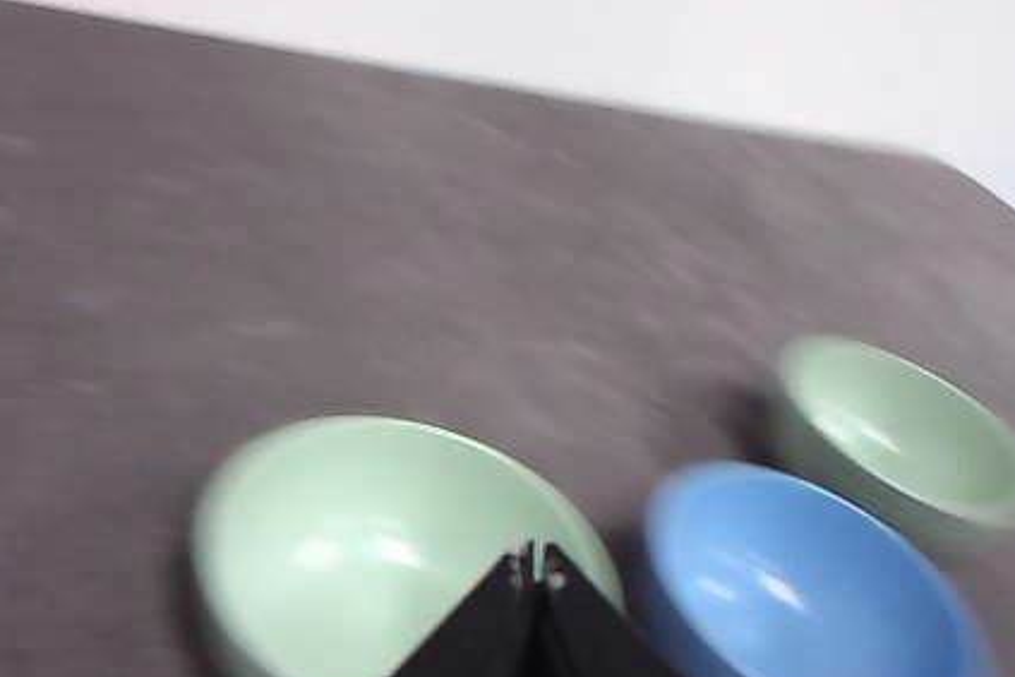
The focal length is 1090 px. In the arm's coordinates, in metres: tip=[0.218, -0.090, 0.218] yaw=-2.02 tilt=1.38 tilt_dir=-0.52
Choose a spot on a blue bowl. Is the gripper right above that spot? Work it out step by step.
Blue bowl: pixel (821, 615)
Going straight down, the gripper lands: below the image
Error right in the image ≈ 0.200 m
Error up in the image ≈ 0.243 m
Image right, in the arm's axes = (cos(yaw), sin(yaw)) = (cos(-2.02), sin(-2.02)) = (-0.434, -0.901)
Image up, in the arm's axes = (-sin(yaw), cos(yaw)) = (0.901, -0.434)
Move = error right × image right + error up × image up = 0.200 × (-0.434, -0.901) + 0.243 × (0.901, -0.434) = (0.132, -0.286) m
New position = tip + move = (0.218, -0.090) + (0.132, -0.286) = (0.350, -0.376) m
Length of the move = √(0.132² + (-0.286)²) = 0.315 m
Lined up (within 0.02 m)? 0.315 ≥ 0.02, so no
